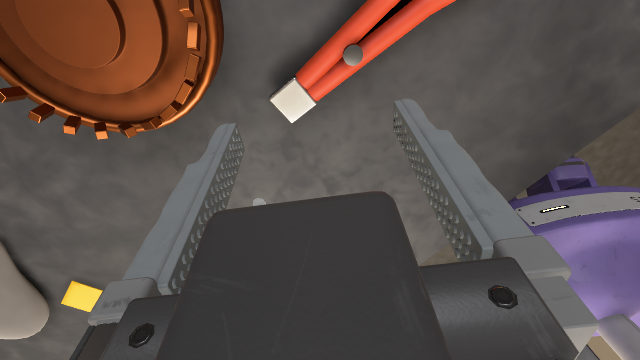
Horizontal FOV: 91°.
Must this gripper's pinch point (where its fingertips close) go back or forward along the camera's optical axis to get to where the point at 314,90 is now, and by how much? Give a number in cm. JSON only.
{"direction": "forward", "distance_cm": 17.1}

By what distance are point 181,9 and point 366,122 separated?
0.23 metres

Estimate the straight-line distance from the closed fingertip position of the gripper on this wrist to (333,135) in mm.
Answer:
230

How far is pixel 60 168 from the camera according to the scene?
16.05 inches

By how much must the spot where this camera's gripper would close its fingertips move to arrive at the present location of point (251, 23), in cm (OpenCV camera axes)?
(-6.7, -13.0, 15.0)

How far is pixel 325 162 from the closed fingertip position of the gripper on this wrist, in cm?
25.1

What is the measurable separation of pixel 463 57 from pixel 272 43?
20.8cm

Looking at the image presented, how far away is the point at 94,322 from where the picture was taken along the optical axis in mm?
74

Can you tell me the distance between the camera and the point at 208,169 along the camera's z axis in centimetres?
12.7

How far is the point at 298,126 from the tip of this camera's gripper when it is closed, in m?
0.22

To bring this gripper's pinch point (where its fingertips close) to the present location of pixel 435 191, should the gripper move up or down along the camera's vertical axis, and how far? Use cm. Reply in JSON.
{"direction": "down", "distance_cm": 3.3}

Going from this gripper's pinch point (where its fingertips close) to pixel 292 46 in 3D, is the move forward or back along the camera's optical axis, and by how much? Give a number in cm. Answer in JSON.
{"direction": "forward", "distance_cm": 16.4}

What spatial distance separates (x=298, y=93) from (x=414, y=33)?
0.448 feet

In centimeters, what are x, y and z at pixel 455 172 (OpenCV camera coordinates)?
(4.5, -0.2, 10.3)

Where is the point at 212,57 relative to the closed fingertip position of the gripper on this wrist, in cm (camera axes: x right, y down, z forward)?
(-10.3, -9.1, 13.8)

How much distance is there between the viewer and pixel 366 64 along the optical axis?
1.129ft

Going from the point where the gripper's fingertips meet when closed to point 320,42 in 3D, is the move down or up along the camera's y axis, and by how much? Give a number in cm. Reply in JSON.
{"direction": "up", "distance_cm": 11.6}

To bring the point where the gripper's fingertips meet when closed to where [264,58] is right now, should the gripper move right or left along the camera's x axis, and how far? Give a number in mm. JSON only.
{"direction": "left", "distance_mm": 58}

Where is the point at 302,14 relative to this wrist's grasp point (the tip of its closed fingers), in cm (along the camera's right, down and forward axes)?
(-1.6, -13.7, 14.7)

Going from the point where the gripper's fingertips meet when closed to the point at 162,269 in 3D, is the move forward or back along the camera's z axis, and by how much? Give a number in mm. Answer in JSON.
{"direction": "back", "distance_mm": 80}
